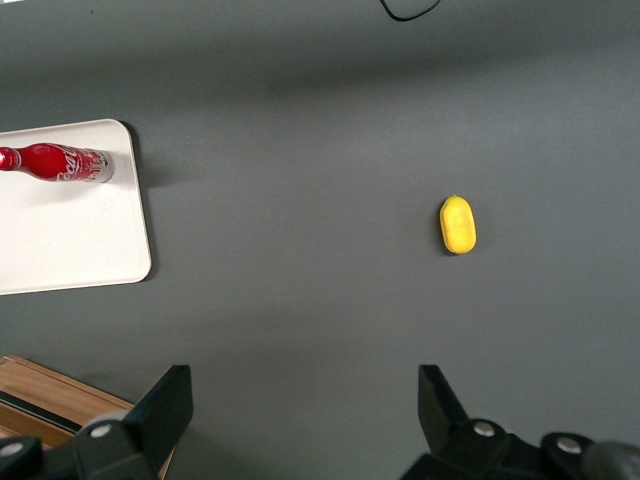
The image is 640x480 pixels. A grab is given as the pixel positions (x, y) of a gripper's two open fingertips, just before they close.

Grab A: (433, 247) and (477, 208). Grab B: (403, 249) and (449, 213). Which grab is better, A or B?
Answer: A

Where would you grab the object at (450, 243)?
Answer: [[432, 228], [475, 219]]

